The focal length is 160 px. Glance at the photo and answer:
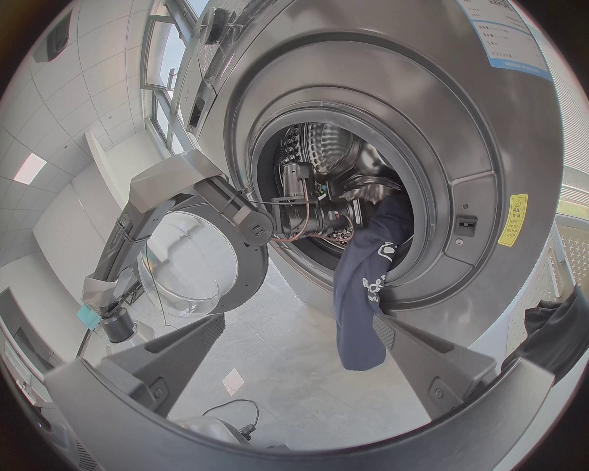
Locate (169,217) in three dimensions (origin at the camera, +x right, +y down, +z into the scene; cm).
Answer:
(-30.3, -4.4, 32.4)

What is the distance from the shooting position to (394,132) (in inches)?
4.33

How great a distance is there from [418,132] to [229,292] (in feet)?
1.76

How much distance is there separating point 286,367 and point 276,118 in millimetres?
689

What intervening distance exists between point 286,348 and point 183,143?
113.96 inches

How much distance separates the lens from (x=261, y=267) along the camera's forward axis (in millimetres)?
429

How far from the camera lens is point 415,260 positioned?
0.17 metres

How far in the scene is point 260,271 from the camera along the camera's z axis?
0.44 m

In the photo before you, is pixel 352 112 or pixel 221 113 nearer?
pixel 352 112

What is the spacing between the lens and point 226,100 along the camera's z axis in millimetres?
190

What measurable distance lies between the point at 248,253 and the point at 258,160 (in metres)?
0.24

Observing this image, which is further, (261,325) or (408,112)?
(261,325)

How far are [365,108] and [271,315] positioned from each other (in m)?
0.78

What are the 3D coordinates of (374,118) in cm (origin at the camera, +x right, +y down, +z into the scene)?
(7.0, -10.4, 11.3)

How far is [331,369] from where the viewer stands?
41.2cm

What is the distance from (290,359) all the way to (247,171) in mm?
618

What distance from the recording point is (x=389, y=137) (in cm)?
11.4

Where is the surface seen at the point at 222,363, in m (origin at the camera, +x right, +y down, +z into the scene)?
(-0.327, 0.579, 0.561)

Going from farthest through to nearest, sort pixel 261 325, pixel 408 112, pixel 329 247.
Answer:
pixel 261 325
pixel 329 247
pixel 408 112

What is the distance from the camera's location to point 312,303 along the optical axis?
582 mm

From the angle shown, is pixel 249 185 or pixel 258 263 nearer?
pixel 249 185

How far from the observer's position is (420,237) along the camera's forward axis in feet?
0.50

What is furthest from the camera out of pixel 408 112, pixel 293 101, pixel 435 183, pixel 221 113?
pixel 221 113
